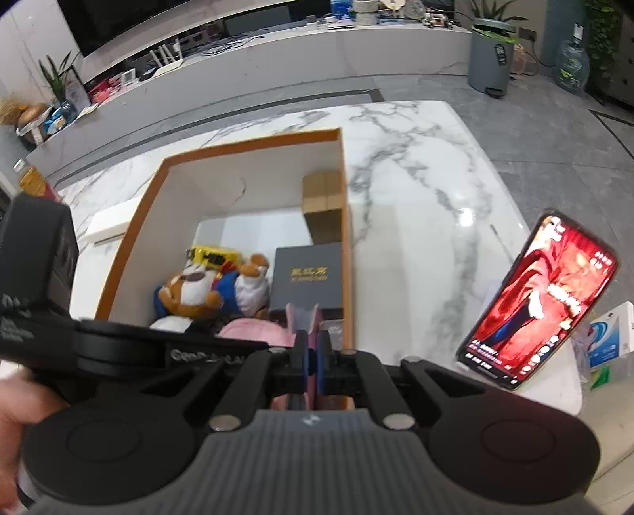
Question: Give me the range from the camera to the spot at x=130, y=397. I need it in cm.
Answer: 5.9 cm

Question: Find the depth of the spot at x=477, y=175. I need it in cm.
Answer: 38.3 cm

Question: how far between the spot at x=293, y=507 and the spot at x=183, y=283
I need it in cm.
Answer: 28.5 cm

